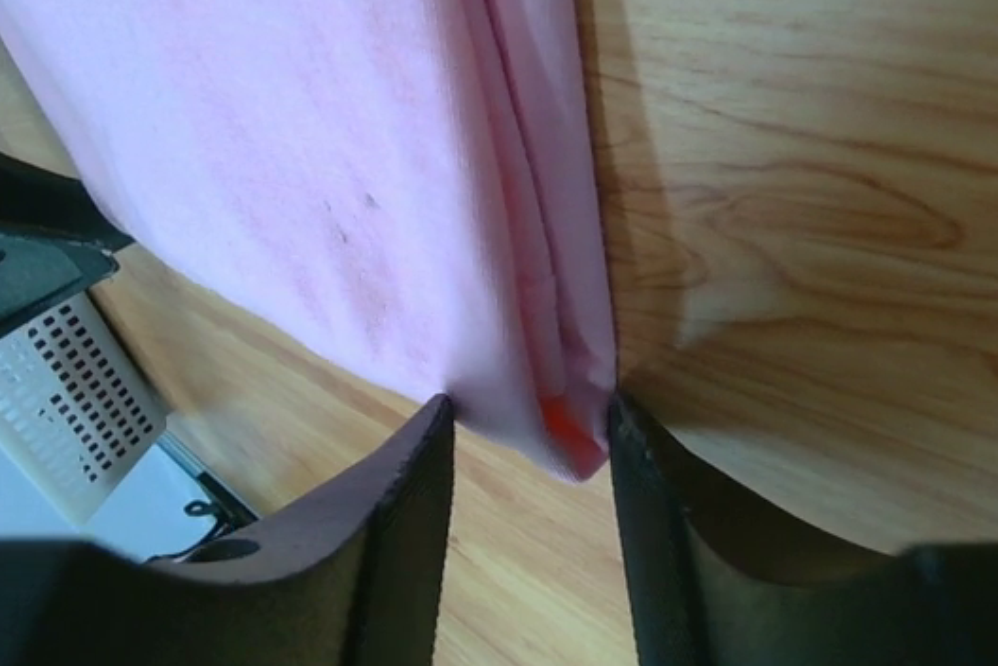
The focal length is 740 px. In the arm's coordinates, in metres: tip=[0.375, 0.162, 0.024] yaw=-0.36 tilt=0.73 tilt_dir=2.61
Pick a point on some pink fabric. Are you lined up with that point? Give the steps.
Pink fabric: at (303, 69)
Spot straight below the gripper: (534, 411)
Error right in the picture ~ -0.044 m
Error up in the picture ~ 0.063 m
Picture right, in the arm's axes = (cos(yaw), sin(yaw)) = (cos(-0.36), sin(-0.36)) = (0.936, -0.352)
Picture up, in the arm's axes = (-sin(yaw), cos(yaw)) = (0.352, 0.936)
Move = error right * picture right + error up * picture up = -0.044 * (0.936, -0.352) + 0.063 * (0.352, 0.936) = (-0.019, 0.074) m
New position = tip + move = (0.375, 0.162) + (-0.019, 0.074) = (0.356, 0.236) m
Distance to move = sqrt((-0.019)**2 + 0.074**2) = 0.076 m
Lined up (within 0.02 m)? 0.076 >= 0.02, so no
